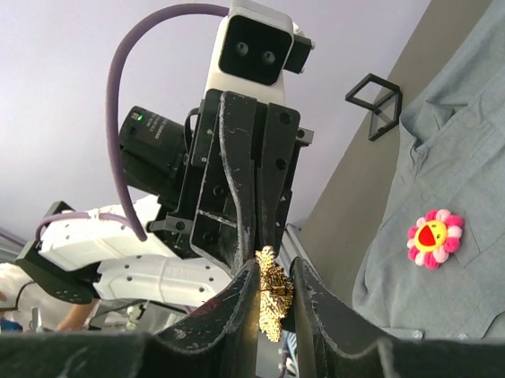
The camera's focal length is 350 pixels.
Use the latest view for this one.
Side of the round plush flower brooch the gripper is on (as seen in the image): left
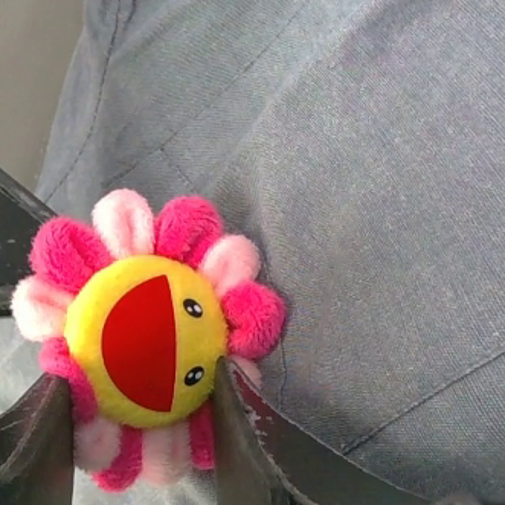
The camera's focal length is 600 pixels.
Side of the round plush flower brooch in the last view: left.
